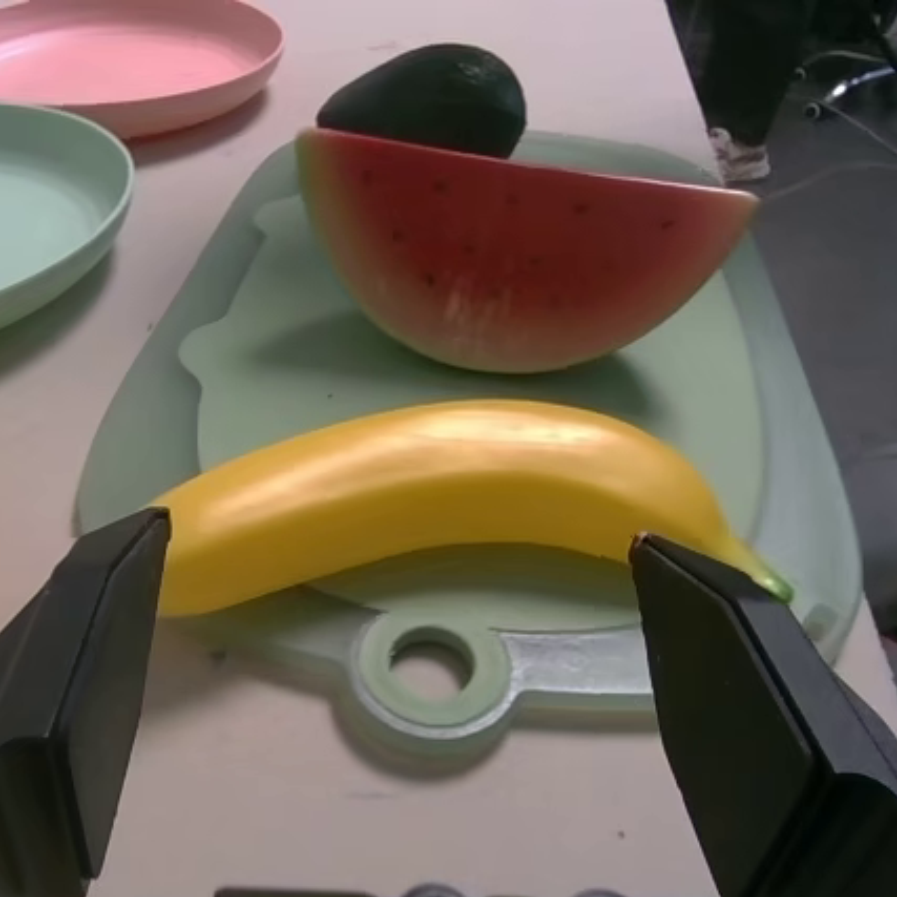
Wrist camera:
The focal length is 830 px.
Is the watermelon wedge at 492,263 wider than 3 centimeters across? Return a boolean.
True
Direction check: does moving the pink plate at 148,68 to the banana at 370,488 mean going left or right in the image?
right
Going by the photo, to move the pink plate at 148,68 to where the watermelon wedge at 492,263 is, would you go right or left?
right
In terms of distance from the camera, is the watermelon wedge at 492,263 closer or farther than the pink plate at 148,68?
closer
If a person carried the pink plate at 148,68 to the banana at 370,488, would they be moving it farther from the camera or closer to the camera?
closer
Tell me whether the watermelon wedge at 492,263 needs to go down or up in the image to reach the banana at 370,488.
down
If someone slid the watermelon wedge at 492,263 over to the pink plate at 148,68, would it travel up or down in the frame?
up
